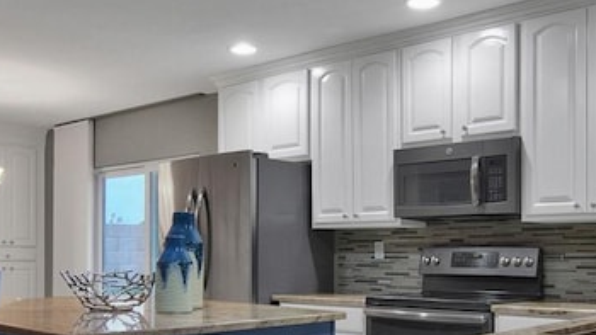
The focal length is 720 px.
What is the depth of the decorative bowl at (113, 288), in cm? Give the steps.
Edge pixels: (63, 281), (154, 281)
Physical size ≈ 32.3 cm
Size in pixels = 154 - 63 = 91 px
Distance from the camera = focal length × physical size / size in pixels = 720 × 32.3 / 91 = 255.6 cm
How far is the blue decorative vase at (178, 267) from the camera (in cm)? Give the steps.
Edge pixels: (170, 230), (167, 313)
Physical size ≈ 29.4 cm
Size in pixels = √((170 - 167)² + (313 - 230)²) = 83 px
Distance from the camera = focal length × physical size / size in pixels = 720 × 29.4 / 83 = 255.0 cm
